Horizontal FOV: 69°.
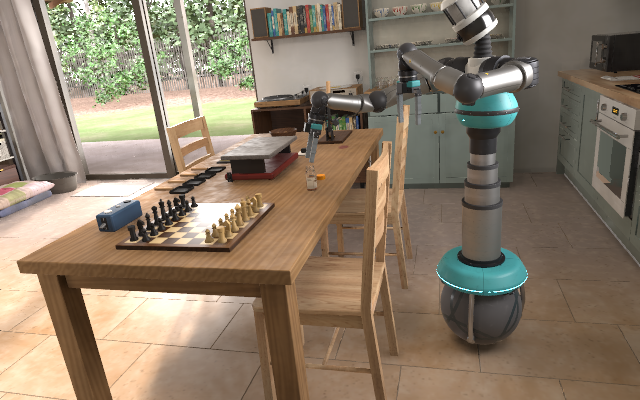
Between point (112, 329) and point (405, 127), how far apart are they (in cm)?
186.0

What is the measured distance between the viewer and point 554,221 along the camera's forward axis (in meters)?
3.245

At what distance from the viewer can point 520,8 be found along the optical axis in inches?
154.88

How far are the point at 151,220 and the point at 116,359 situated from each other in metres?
0.895

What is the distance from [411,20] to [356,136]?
184.8cm

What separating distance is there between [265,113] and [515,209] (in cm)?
247.9

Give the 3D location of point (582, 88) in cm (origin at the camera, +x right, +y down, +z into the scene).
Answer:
(191.0, -81.2, 339.3)

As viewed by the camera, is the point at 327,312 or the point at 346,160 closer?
the point at 327,312

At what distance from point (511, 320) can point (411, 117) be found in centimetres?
237.5

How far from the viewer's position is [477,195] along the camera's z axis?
1.835 metres

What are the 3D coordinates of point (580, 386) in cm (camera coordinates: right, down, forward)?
(99.0, 70.9, 177.1)

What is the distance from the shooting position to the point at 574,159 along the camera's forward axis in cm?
361.9

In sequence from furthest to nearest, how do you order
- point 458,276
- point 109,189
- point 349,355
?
1. point 109,189
2. point 349,355
3. point 458,276

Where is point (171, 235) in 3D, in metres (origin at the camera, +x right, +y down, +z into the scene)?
(-0.485, 0.116, 1.521)

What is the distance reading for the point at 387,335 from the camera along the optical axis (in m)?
2.014

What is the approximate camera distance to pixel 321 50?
445.6 centimetres

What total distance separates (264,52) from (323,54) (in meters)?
0.600

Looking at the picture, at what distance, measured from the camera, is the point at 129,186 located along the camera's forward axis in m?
5.225

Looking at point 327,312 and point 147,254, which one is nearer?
point 147,254

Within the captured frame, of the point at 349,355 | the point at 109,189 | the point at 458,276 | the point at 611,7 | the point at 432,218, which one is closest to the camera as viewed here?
the point at 458,276

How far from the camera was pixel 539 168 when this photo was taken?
4.322 meters

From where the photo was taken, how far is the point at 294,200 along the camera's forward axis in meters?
1.797

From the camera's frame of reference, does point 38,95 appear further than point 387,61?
Yes
